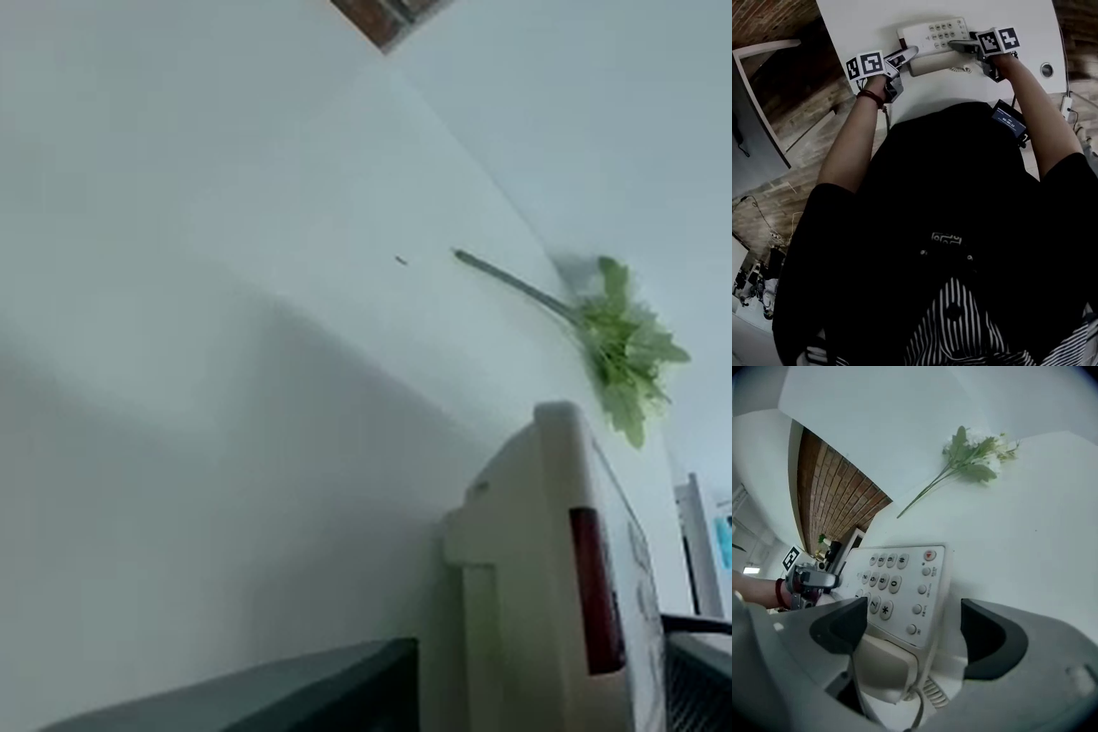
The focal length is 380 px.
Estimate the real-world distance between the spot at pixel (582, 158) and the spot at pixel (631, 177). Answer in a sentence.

Measured in 3D, the distance from the spot at pixel (582, 158) to the spot at pixel (631, 177) is 1.8 in.

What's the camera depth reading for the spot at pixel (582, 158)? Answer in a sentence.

The depth at the spot at pixel (582, 158) is 10.9 in.

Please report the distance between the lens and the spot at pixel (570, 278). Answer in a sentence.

The camera sees the spot at pixel (570, 278) at a depth of 14.6 in.

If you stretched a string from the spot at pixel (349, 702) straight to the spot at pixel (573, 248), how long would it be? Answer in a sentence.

A straight line from the spot at pixel (349, 702) to the spot at pixel (573, 248) would be 15.7 in long.

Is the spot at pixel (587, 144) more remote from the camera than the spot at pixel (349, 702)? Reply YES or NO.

YES.

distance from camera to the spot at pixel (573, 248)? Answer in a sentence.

The picture puts the spot at pixel (573, 248) at a depth of 13.6 in.

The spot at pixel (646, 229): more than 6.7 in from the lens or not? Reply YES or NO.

YES.

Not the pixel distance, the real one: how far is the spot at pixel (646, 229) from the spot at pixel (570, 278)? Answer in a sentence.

Taking depth into account, the spot at pixel (646, 229) and the spot at pixel (570, 278) are 3.7 in apart.

